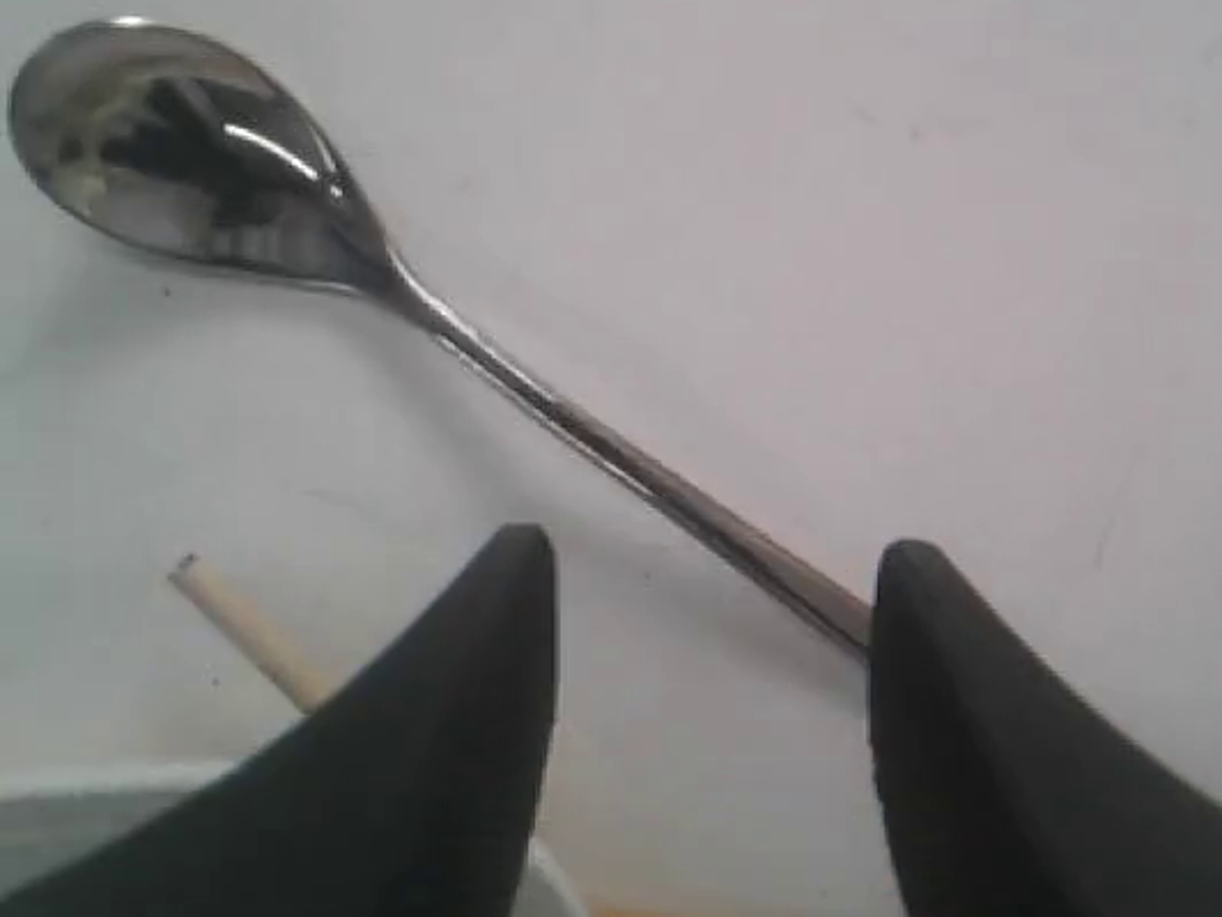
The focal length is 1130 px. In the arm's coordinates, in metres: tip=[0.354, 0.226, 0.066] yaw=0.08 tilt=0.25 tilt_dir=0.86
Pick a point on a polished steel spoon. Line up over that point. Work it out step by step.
Polished steel spoon: at (155, 136)
Spot straight below the gripper: (653, 505)
Offset right in the picture ~ -0.068 m
Offset up in the picture ~ 0.056 m
Picture right, in the arm's axes = (cos(yaw), sin(yaw)) = (cos(0.08), sin(0.08)) = (0.997, 0.080)
Picture up, in the arm's axes = (-sin(yaw), cos(yaw)) = (-0.080, 0.997)
Move = offset right * picture right + offset up * picture up = -0.068 * (0.997, 0.080) + 0.056 * (-0.080, 0.997) = (-0.072, 0.050) m
Goal = tip + move = (0.354, 0.226) + (-0.072, 0.050) = (0.282, 0.276) m
Distance to move = sqrt((-0.072)**2 + 0.050**2) = 0.088 m
Lined up before moving (within 0.02 m)? 0.088 >= 0.02, so no
